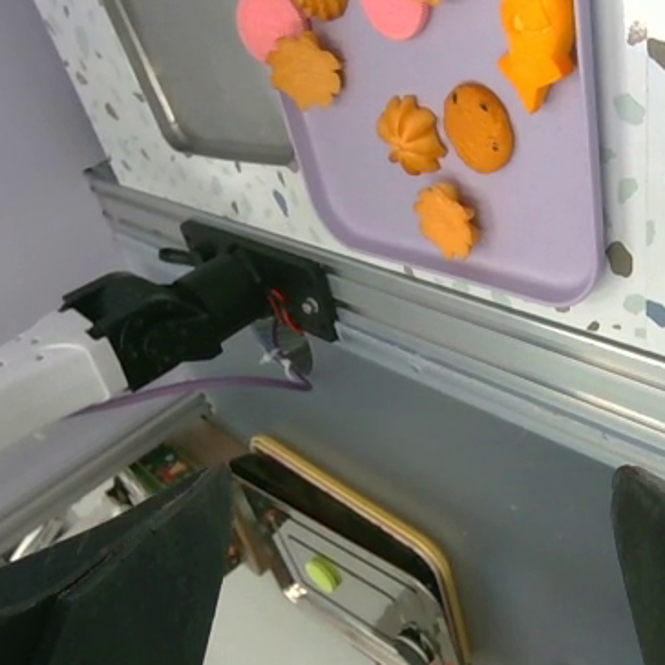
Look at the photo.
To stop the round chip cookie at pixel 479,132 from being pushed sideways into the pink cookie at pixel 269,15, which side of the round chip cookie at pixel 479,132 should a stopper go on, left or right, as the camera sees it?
left
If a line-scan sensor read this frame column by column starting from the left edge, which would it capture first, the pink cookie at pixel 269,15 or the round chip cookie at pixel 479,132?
the pink cookie
